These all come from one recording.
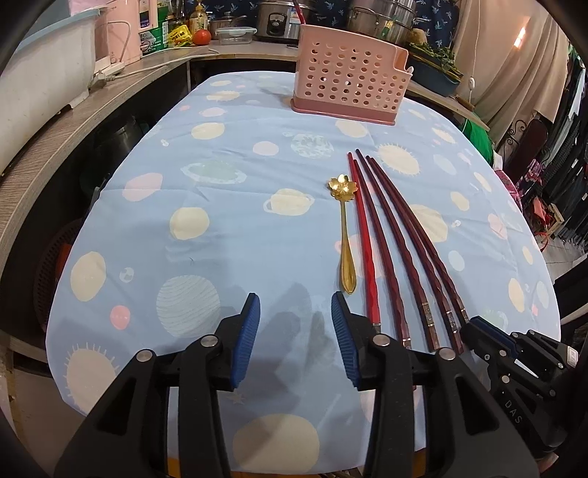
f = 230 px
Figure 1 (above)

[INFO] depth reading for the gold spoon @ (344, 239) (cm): 18.3
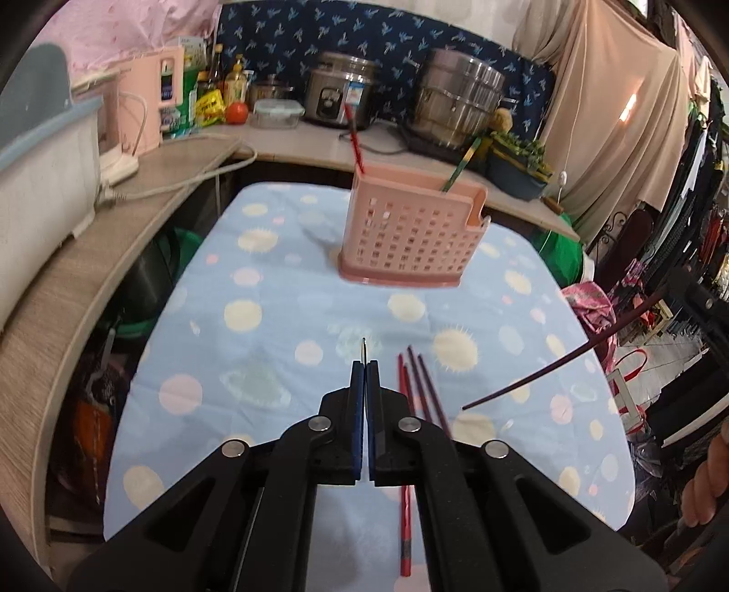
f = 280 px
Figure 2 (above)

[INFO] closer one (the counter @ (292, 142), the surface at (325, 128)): counter @ (292, 142)
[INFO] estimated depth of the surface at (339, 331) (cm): 31.4
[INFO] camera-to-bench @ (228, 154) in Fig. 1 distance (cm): 23.0
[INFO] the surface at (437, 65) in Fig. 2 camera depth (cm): 59.6
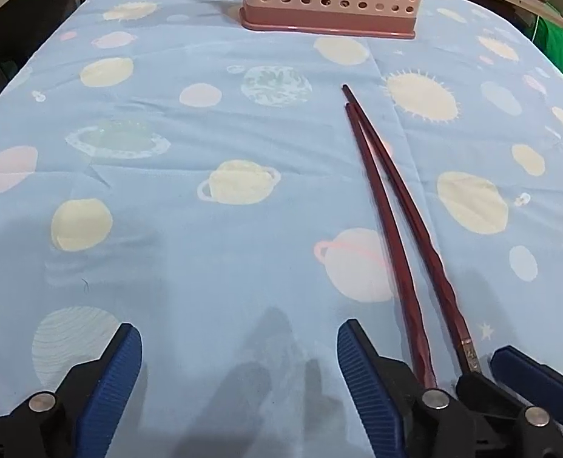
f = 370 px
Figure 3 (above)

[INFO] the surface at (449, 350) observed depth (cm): 15.8
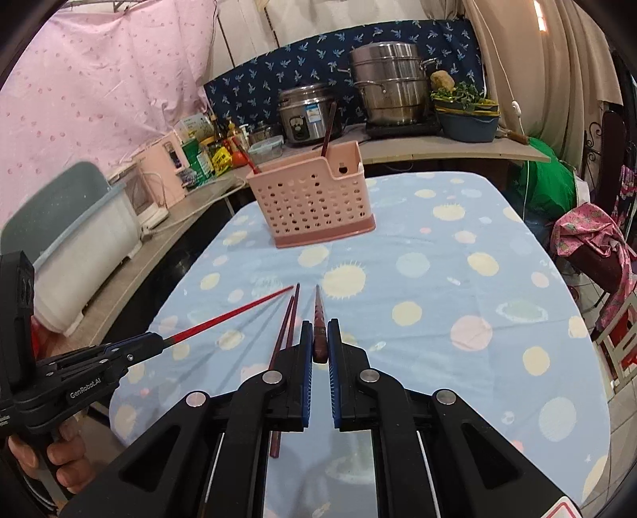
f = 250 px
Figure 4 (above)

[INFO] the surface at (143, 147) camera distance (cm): 72.9
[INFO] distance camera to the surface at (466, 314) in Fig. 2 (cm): 37.4
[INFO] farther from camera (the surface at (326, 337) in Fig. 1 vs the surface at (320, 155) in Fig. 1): surface at (320, 155) in Fig. 1
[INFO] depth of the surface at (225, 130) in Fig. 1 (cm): 25.9
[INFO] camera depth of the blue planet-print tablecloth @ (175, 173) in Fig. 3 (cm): 20.2
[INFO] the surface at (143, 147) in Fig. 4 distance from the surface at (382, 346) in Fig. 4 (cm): 109.3
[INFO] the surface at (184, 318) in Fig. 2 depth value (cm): 27.3
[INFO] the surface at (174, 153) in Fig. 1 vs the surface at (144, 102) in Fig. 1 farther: surface at (144, 102) in Fig. 1
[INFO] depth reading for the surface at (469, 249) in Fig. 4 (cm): 31.1
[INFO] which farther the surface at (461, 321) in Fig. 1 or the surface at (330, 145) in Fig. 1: surface at (330, 145) in Fig. 1
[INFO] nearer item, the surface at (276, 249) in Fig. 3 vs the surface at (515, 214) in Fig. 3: surface at (276, 249) in Fig. 3
